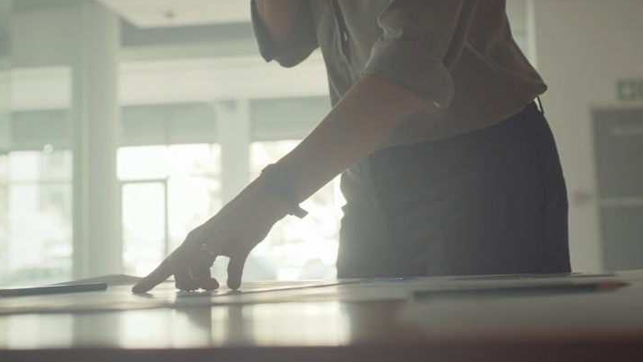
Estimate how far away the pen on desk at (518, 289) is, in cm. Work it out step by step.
Edges: (410, 295), (628, 284)
Physical span ≈ 13.0 cm
Span in pixels = √((628 − 410)² + (295 − 284)²) = 218 px
Focal length ≈ 940 px
Distance from the camera = focal length × physical span / span in pixels = 940 × 13.0 / 218 = 56.1 cm
